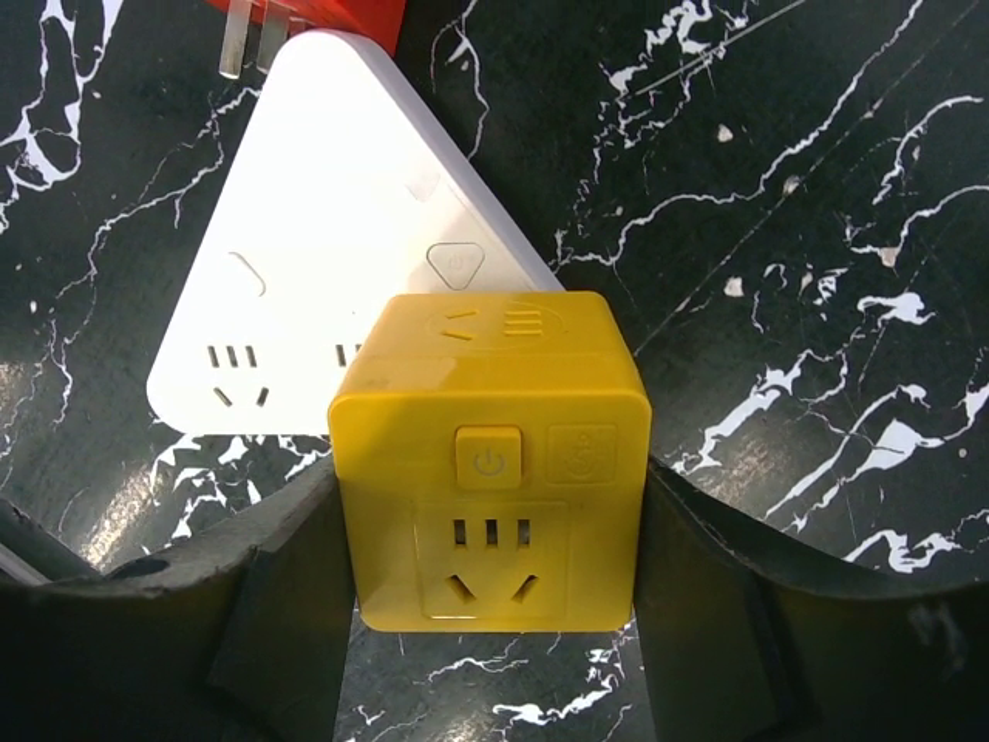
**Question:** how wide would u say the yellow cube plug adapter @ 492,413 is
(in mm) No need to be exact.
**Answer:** That'd be about 58 mm.

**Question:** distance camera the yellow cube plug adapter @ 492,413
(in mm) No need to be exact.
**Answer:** Estimated at 109 mm.

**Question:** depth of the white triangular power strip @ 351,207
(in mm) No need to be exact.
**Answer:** That's 162 mm.

